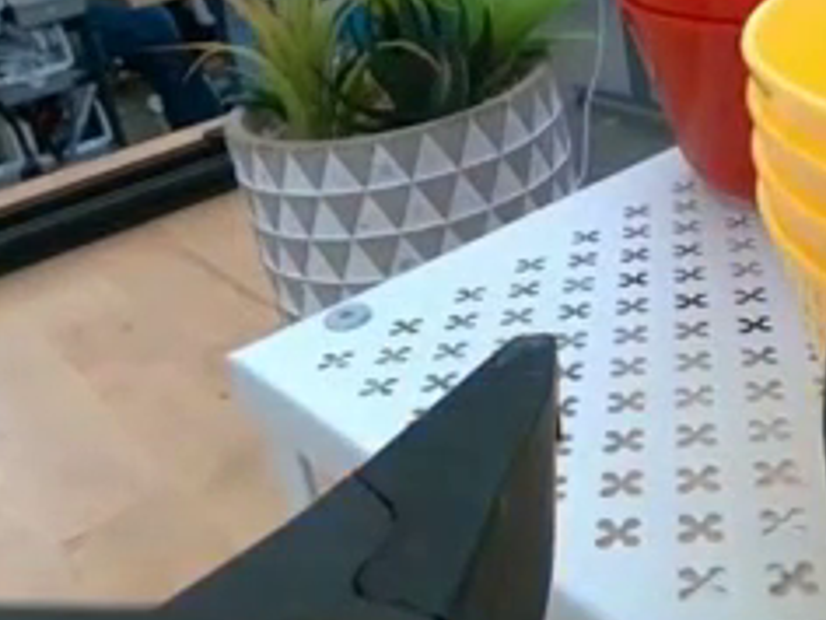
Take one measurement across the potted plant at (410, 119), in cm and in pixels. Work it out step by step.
Physical span: about 12.1 cm
Endpoints: (230, 143), (560, 100)
Apparent span = sqrt((560 - 230)^2 + (143 - 100)^2) = 333 px
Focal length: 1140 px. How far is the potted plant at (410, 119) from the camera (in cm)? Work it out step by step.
Depth = focal length * physical span / apparent span = 1140 * 12.1 / 333 = 41.4 cm
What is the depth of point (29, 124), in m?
2.144
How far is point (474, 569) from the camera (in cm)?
6.4
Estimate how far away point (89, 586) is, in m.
0.381
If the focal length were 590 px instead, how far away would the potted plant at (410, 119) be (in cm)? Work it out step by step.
Depth = focal length * physical span / apparent span = 590 * 12.1 / 333 = 21.4 cm
